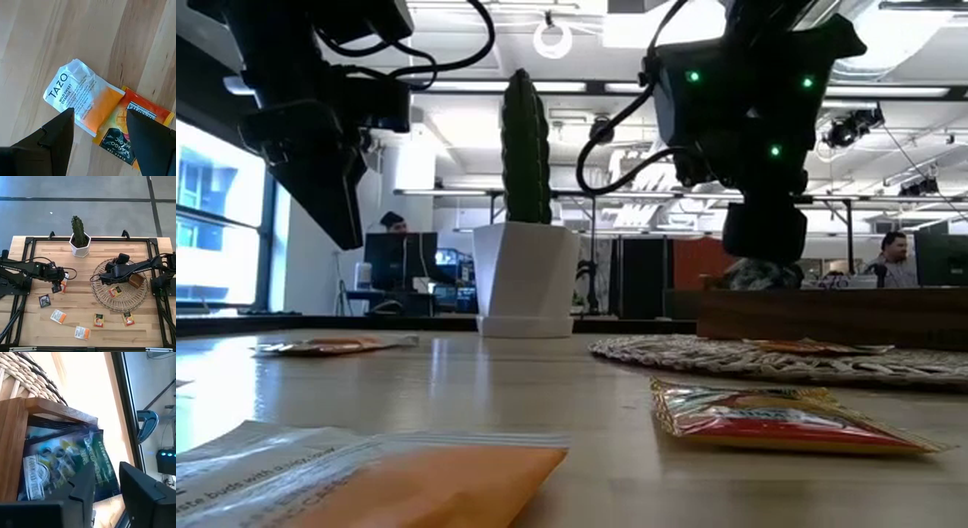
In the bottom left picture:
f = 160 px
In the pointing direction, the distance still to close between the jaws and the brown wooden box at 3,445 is 1.0 centimetres.
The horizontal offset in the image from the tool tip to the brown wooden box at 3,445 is 7.7 centimetres left.
